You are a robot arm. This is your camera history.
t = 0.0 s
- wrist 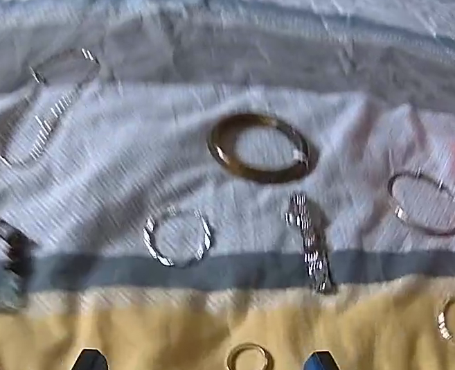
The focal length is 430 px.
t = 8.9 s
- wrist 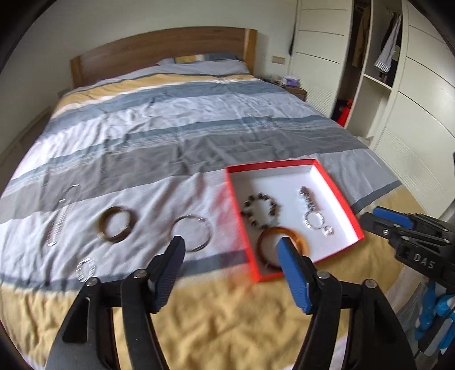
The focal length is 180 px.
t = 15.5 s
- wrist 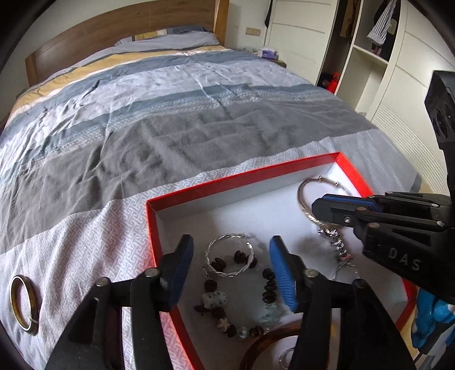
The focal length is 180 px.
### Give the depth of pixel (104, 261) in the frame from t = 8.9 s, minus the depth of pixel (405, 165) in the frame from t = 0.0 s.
-13.1 cm.

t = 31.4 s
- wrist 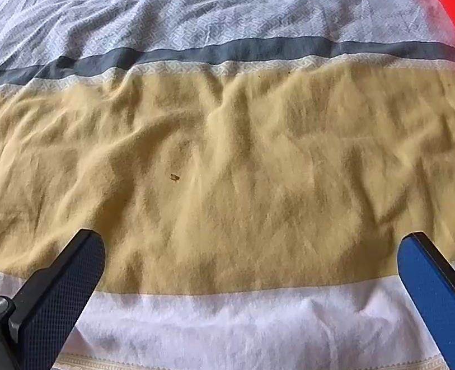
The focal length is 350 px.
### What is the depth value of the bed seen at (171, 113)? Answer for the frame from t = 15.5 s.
26.6 cm.

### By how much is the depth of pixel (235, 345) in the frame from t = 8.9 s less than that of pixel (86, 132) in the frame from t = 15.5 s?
7.1 cm.

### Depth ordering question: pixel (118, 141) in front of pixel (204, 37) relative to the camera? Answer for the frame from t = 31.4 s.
Yes.

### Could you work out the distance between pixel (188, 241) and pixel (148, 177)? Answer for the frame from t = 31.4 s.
5.0 cm.

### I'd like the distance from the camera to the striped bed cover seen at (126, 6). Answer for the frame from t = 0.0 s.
49.3 cm.

